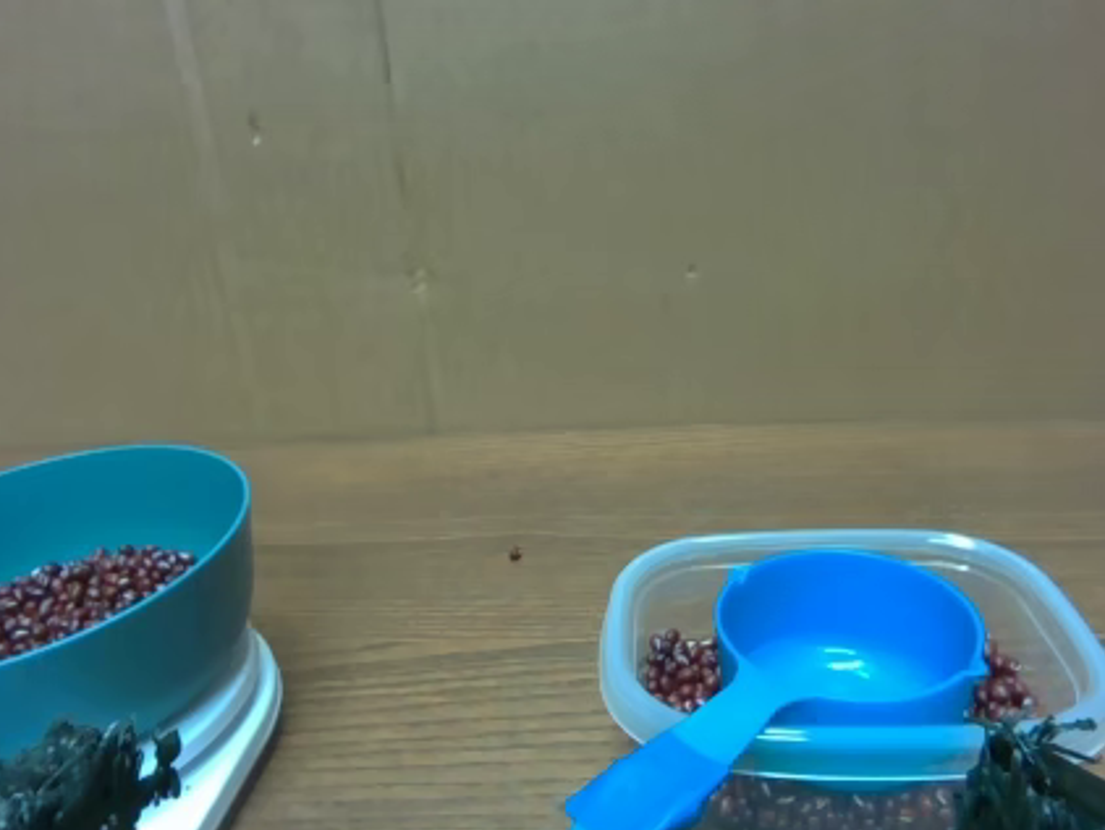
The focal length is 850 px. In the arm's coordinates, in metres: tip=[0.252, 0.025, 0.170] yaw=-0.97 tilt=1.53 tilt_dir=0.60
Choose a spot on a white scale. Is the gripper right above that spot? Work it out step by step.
White scale: pixel (226, 729)
Going straight down, the gripper lands: below the picture
Error right in the picture ≈ -0.144 m
Error up in the picture ≈ 0.182 m
Picture right, in the arm's axes = (cos(yaw), sin(yaw)) = (cos(-0.97), sin(-0.97)) = (0.565, -0.825)
Picture up, in the arm's axes = (-sin(yaw), cos(yaw)) = (0.825, 0.565)
Move = error right · picture right + error up · picture up = -0.144 · (0.565, -0.825) + 0.182 · (0.825, 0.565) = (0.069, 0.222) m
Goal = tip + move = (0.252, 0.025) + (0.069, 0.222) = (0.321, 0.247) m
Distance to move = √(0.069² + 0.222²) = 0.232 m
Lined up (within 0.02 m)? 0.232 ≥ 0.02, so no
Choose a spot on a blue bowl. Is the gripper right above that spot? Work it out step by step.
Blue bowl: pixel (161, 496)
Going straight down, the gripper lands: below the picture
Error right in the picture ≈ -0.192 m
Error up in the picture ≈ 0.273 m
Picture right, in the arm's axes = (cos(yaw), sin(yaw)) = (cos(-0.97), sin(-0.97)) = (0.565, -0.825)
Picture up, in the arm's axes = (-sin(yaw), cos(yaw)) = (0.825, 0.565)
Move = error right · picture right + error up · picture up = -0.192 · (0.565, -0.825) + 0.273 · (0.825, 0.565) = (0.117, 0.313) m
Goal = tip + move = (0.252, 0.025) + (0.117, 0.313) = (0.369, 0.338) m
Distance to move = √(0.117² + 0.313²) = 0.334 m
Lined up (within 0.02 m)? 0.334 ≥ 0.02, so no
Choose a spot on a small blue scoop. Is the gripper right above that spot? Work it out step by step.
Small blue scoop: pixel (847, 632)
Going straight down, the gripper lands: below the picture
Error right in the picture ≈ 0.100 m
Error up in the picture ≈ 0.194 m
Picture right, in the arm's axes = (cos(yaw), sin(yaw)) = (cos(-0.97), sin(-0.97)) = (0.565, -0.825)
Picture up, in the arm's axes = (-sin(yaw), cos(yaw)) = (0.825, 0.565)
Move = error right · picture right + error up · picture up = 0.100 · (0.565, -0.825) + 0.194 · (0.825, 0.565) = (0.217, 0.027) m
Goal = tip + move = (0.252, 0.025) + (0.217, 0.027) = (0.469, 0.052) m
Distance to move = √(0.217² + 0.027²) = 0.219 m
Lined up (within 0.02 m)? 0.219 ≥ 0.02, so no
